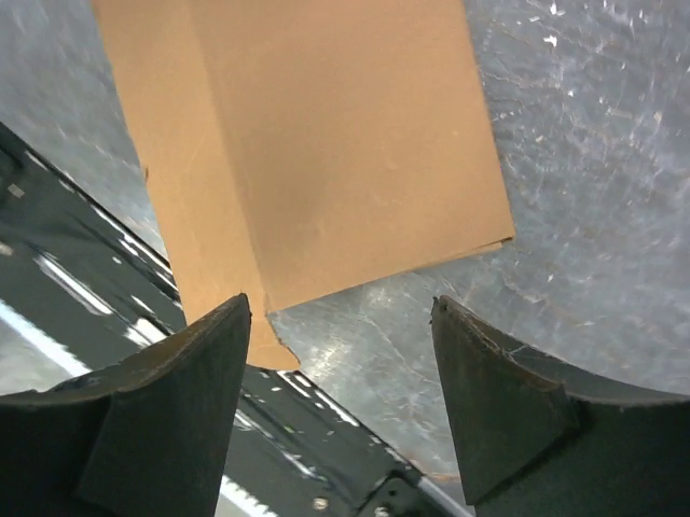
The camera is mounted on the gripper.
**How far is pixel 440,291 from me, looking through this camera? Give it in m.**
0.361

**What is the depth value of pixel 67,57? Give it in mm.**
342

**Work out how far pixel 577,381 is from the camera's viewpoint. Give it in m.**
0.076

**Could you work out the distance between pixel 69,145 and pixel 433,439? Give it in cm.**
40.1

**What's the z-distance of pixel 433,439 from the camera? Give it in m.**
0.372

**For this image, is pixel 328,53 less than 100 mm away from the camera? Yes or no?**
no

